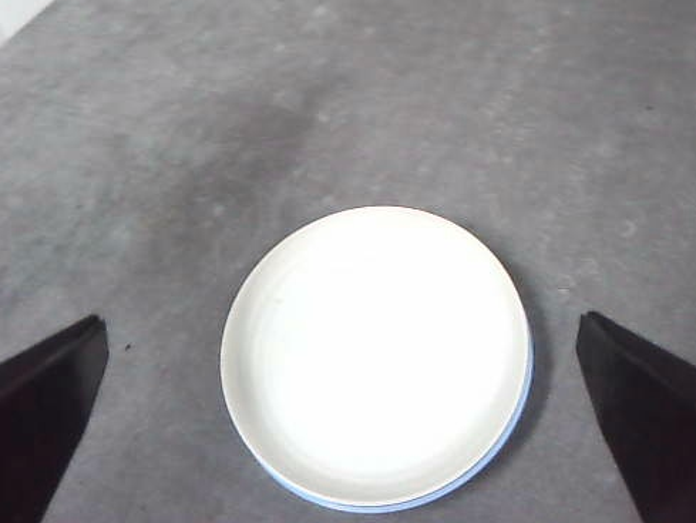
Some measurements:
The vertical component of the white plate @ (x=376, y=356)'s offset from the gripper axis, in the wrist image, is 198 millimetres down.
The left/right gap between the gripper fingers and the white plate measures 23 millimetres to the right.
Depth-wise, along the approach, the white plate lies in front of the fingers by 260 millimetres.
